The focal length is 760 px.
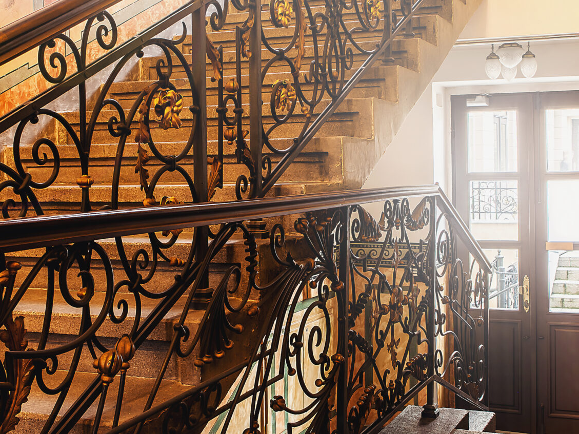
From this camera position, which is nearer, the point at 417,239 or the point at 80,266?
the point at 80,266

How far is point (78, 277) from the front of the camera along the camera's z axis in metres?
2.65

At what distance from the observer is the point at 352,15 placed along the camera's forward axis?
144 inches

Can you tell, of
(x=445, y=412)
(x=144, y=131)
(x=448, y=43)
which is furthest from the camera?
(x=448, y=43)

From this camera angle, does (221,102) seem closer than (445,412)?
Yes

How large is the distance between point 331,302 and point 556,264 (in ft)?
8.29

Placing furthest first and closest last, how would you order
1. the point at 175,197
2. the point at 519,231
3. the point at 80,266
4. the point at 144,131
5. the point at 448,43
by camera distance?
the point at 519,231, the point at 448,43, the point at 175,197, the point at 144,131, the point at 80,266

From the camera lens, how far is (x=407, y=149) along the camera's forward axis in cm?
653

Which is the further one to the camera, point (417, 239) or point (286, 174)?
point (417, 239)

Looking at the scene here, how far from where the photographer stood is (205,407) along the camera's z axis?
1947 mm

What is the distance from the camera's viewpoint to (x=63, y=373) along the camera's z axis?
7.56ft

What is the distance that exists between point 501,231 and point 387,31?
394 centimetres

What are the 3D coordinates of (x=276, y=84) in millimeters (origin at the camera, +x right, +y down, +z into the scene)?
(-44, -449, 2556)

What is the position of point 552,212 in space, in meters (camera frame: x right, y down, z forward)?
(2.30, -0.04, 6.65)

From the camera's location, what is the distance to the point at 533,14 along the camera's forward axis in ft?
14.8

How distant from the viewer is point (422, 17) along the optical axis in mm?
3694

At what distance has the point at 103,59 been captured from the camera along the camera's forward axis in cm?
199

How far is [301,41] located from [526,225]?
4.60 m

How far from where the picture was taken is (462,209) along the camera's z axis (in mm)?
6873

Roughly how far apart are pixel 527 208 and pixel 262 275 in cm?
486

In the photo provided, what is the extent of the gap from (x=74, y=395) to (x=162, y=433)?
46cm

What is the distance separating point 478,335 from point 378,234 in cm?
431

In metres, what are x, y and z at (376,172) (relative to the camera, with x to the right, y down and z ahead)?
(0.77, -0.40, 6.72)
